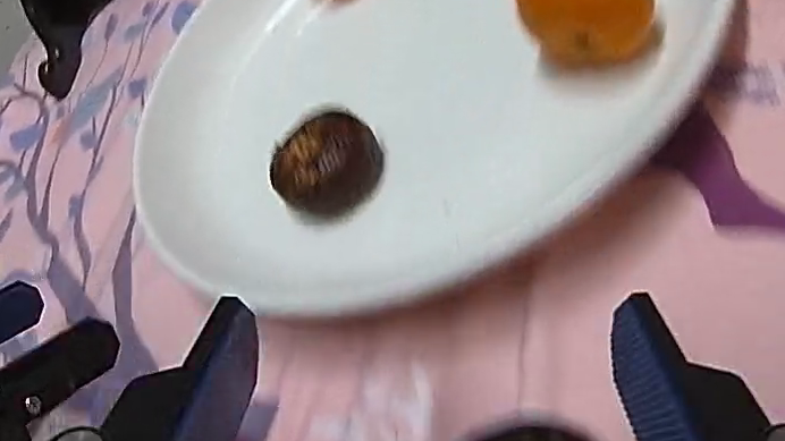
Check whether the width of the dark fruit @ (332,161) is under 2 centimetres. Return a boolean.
False
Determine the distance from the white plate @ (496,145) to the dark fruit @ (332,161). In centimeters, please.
That's roughly 5.5 centimetres.
